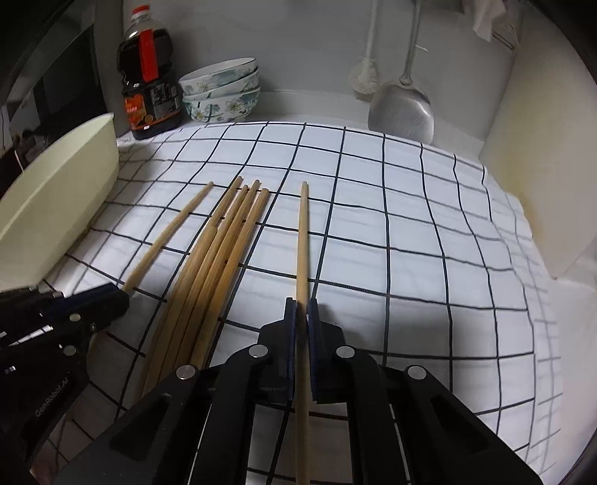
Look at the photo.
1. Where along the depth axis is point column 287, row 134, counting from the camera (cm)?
23.5 cm
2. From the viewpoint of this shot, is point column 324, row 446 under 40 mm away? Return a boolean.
false
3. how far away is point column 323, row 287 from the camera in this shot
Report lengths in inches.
5.5 in
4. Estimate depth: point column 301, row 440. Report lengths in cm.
8.5 cm
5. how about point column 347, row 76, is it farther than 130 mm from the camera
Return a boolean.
true
